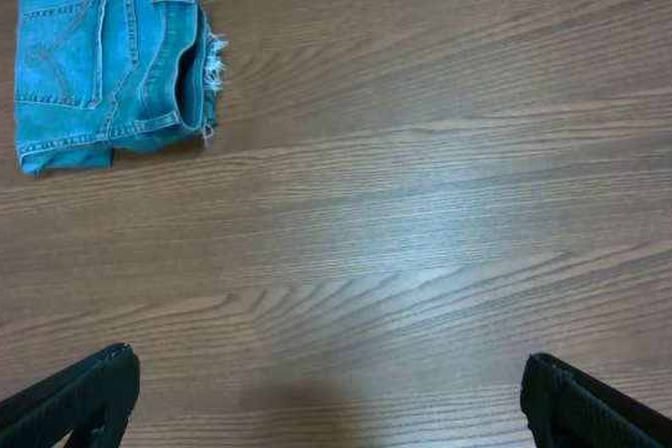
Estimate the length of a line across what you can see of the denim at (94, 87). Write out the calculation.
Physical size ≈ 23.4 cm
Endpoints: (15, 87), (219, 87)
Size in the image = 219 - 15 = 204 px
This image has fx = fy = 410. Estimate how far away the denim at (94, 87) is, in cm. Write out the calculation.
Distance from the camera = focal length · physical size / size in the image = 410 · 23.4 / 204 = 47.0 cm
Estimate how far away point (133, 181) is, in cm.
47.6
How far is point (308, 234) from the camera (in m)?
0.44
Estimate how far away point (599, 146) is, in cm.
43.1
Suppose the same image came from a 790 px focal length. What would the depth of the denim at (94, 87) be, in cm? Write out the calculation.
Distance from the camera = focal length · physical size / size in the image = 790 · 23.4 / 204 = 90.6 cm
